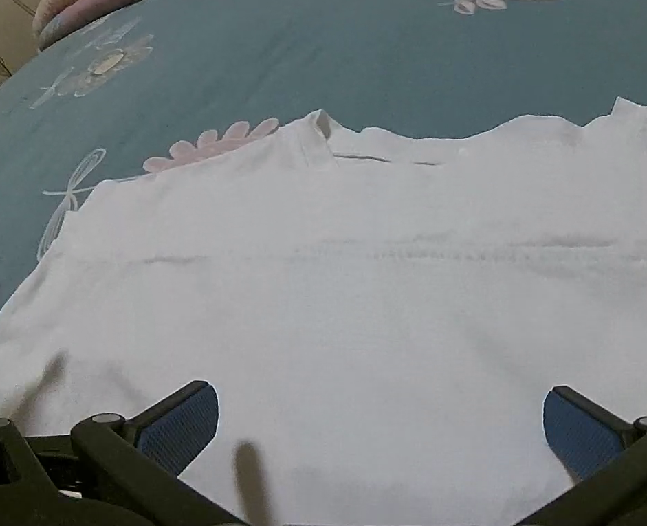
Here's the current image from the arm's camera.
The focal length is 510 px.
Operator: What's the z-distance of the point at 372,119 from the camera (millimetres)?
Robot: Maybe 294 millimetres.
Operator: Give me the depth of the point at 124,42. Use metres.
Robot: It's about 0.721 metres away.
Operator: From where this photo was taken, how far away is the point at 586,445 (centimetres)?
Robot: 9.8 centimetres, roughly.
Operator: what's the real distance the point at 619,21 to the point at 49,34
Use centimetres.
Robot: approx 152.7 centimetres
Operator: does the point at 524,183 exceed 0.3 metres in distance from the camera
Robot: no
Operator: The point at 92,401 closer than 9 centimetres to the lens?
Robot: no
